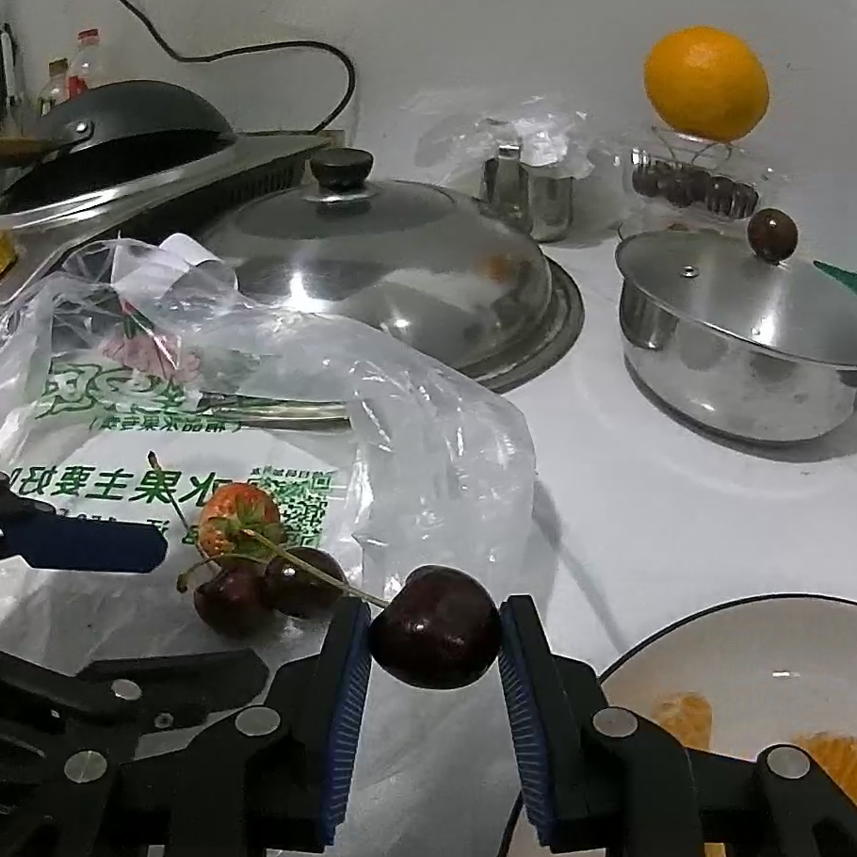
If a depth cutoff kept only the closer of the wok and the orange seen at (705, 81), would the wok be cut out? Answer in JSON. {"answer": "yes"}
If a flashlight at the wok were aimed straight at the dark cherry seen at (435, 639), which way across the photo would its beam point, left or right? Answer in JSON. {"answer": "right"}
Would the lidded steel pan seen at (748, 343) have to move leftward in the picture to reach its centre? Answer in JSON. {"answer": "yes"}
Suppose a straight sweep across the picture passes the wok and then the dark cherry seen at (435, 639). Does it end on the left or right side? Answer in JSON. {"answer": "right"}
